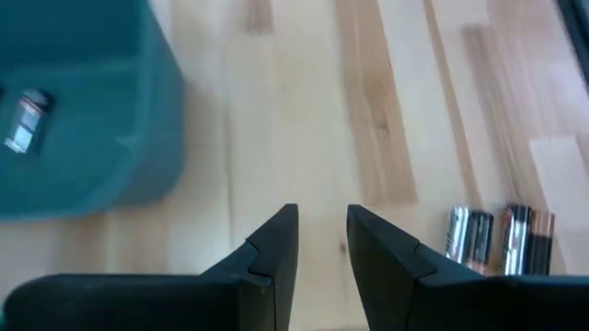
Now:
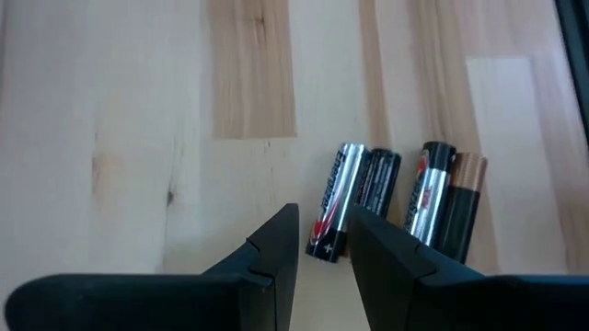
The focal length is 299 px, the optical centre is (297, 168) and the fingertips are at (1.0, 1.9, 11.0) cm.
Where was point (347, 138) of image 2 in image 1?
[453, 202]
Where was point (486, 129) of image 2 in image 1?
[550, 191]
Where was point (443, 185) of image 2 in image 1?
[525, 233]
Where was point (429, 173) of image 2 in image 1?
[514, 224]
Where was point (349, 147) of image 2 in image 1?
[458, 209]
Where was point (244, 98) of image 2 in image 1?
[379, 179]
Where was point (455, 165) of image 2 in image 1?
[531, 219]
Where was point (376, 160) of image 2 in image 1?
[478, 217]
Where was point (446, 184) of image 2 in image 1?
[527, 232]
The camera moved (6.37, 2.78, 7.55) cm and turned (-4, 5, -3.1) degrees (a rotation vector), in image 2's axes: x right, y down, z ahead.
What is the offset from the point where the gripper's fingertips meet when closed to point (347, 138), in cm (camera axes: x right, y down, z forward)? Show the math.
Same point in image 1: (453, 202)
Lens distortion: small
Without the rotation = (453, 202) rotated by (4, -5, 3.1) degrees = (419, 187)
Disparity in x = 419 - 347 = 72 px
Pixels from centre = 419 - 297 = 122 px
Depth = (focal length * move right - pixels from centre * move ahead) / disparity = (299 * 6.37 - 122 * 7.55) / 72 = (1904.63 - 921.1) / 72 = 983.53 / 72 = 13.7 cm
Right of the camera = (x - centre x) * depth / focal length = (347 - 297) * 13.7 / 299 = 2.3 cm
Down from the camera = (y - centre y) * depth / focal length = (138 - 168) * 13.7 / 299 = -1.4 cm
Offset = (right, down, depth) - fingertips = (2.3, -1.4, 13.7) - (1.0, 1.9, 11.0) = (1.3, -3.3, 2.7) cm
Is that point where the fingertips would close? no
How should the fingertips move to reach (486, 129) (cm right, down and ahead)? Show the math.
Same point in image 1: (550, 191)
Lens distortion: small
Without the rotation = (550, 191) rotated by (4, -5, 3.1) degrees = (506, 181)
Disparity in y = 181 - 129 = 52 px
Pixels from centre = 181 - 168 = 13 px
Depth = (focal length * move down - pixels from centre * move ahead) / disparity = (299 * 2.78 - 13 * 7.55) / 52 = (831.22 - 98.15) / 52 = 733.07 / 52 = 14.1 cm
Right of the camera = (x - centre x) * depth / focal length = (486 - 297) * 14.1 / 299 = 8.9 cm
Down from the camera = (y - centre y) * depth / focal length = (129 - 168) * 14.1 / 299 = -1.8 cm
Offset = (right, down, depth) - fingertips = (8.9, -1.8, 14.1) - (1.0, 1.9, 11.0) = (7.9, -3.7, 3.1) cm
Is that point where the fingertips would close? no
